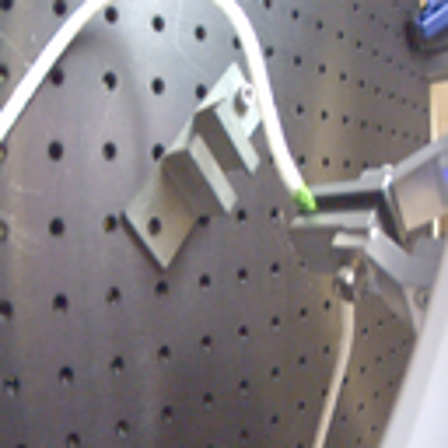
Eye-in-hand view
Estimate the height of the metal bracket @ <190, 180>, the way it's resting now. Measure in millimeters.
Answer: 28 mm
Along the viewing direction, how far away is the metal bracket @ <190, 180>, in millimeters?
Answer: 160 mm
